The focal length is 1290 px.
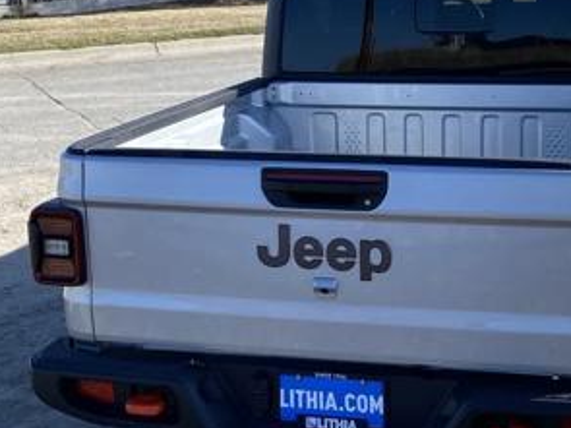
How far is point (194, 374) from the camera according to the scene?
4.10 meters

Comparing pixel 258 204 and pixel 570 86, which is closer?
pixel 258 204

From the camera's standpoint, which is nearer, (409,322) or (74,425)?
(409,322)

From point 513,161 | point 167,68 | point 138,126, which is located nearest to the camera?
point 513,161

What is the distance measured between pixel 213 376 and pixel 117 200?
636 millimetres

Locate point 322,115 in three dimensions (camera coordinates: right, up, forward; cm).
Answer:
(16, 43, 557)

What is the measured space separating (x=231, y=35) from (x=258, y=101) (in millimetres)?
12761

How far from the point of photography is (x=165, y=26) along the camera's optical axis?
19.3 metres

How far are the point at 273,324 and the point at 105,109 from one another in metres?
9.40

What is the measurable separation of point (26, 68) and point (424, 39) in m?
11.9

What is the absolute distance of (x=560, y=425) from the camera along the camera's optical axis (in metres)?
3.73

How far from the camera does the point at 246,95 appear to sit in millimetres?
5501

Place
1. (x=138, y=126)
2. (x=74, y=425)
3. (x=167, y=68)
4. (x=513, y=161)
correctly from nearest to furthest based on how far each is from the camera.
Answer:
(x=513, y=161)
(x=138, y=126)
(x=74, y=425)
(x=167, y=68)

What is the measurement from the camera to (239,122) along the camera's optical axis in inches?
210

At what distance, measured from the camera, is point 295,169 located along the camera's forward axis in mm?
3867

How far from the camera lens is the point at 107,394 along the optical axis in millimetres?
4241

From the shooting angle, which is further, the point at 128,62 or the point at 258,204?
the point at 128,62

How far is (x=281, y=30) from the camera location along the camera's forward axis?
18.4 feet

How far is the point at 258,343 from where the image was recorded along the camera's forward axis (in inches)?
159

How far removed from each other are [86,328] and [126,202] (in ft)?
1.58

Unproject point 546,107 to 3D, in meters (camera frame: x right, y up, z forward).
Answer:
(1.05, 0.43, 5.16)

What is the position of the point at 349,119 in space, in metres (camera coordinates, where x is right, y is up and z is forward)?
(0.27, 0.40, 5.50)

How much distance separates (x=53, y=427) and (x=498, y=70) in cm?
244
